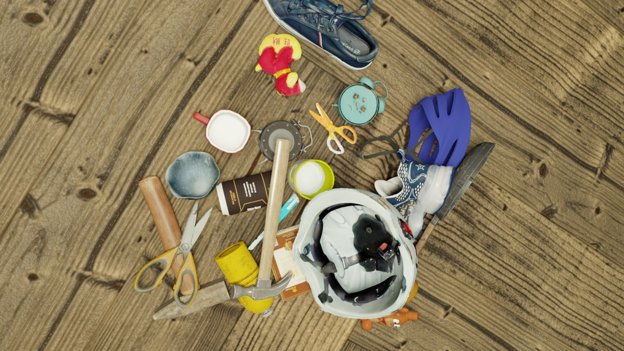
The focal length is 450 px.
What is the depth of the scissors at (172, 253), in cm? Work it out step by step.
Opposite edges: (210, 207), (176, 303)
True size across the line of sight: about 20.7 cm
Size in the image = sqrt((210 - 176)^2 + (303 - 207)^2) = 102 px
Depth = focal length * true size / size in the image = 450 * 20.7 / 102 = 91.3 cm
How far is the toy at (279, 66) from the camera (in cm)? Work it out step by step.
Opposite edges: (281, 33), (281, 96)
True size across the line of sight: about 13.0 cm
Size in the image = 96 - 33 = 63 px
Depth = focal length * true size / size in the image = 450 * 13.0 / 63 = 92.9 cm
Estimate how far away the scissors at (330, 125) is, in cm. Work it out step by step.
Opposite edges: (308, 110), (354, 143)
True size across the line of sight: about 12.5 cm
Size in the image = sqrt((354 - 308)^2 + (143 - 110)^2) = 57 px
Depth = focal length * true size / size in the image = 450 * 12.5 / 57 = 98.7 cm
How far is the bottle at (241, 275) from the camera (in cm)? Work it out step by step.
Opposite edges: (227, 247), (267, 316)
True size across the line of sight: about 17.0 cm
Size in the image = sqrt((267 - 227)^2 + (316 - 247)^2) = 80 px
Depth = focal length * true size / size in the image = 450 * 17.0 / 80 = 95.6 cm
